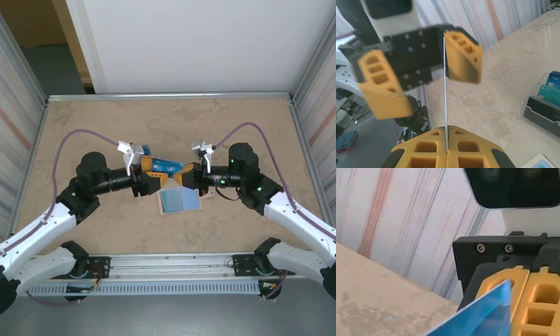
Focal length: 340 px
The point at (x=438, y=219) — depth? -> Depth: 75.6 centimeters.
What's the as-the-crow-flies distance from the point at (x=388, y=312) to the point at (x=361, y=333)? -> Close to 8.8 centimeters.
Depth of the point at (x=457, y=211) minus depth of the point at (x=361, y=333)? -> The gap is 21.3 centimeters.
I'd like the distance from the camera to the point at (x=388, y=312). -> 60.6 centimeters.
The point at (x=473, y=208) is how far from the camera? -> It's roughly 72.7 centimeters from the lens.
